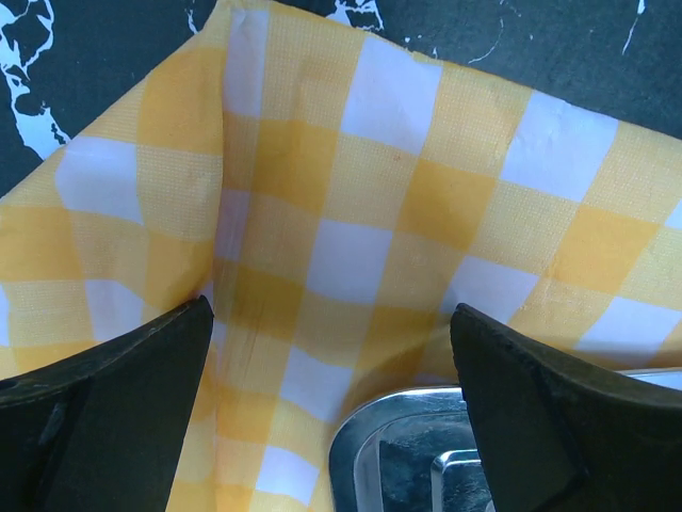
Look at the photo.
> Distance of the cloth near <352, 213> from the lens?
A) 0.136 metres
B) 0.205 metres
A
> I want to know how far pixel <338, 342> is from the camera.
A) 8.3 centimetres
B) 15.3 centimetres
B
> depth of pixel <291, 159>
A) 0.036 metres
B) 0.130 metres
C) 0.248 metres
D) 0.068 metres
B
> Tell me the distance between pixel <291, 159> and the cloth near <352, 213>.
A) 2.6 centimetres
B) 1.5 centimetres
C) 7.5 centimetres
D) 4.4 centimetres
A
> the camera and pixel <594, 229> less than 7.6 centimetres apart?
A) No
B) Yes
A
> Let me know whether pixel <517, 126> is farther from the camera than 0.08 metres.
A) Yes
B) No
A
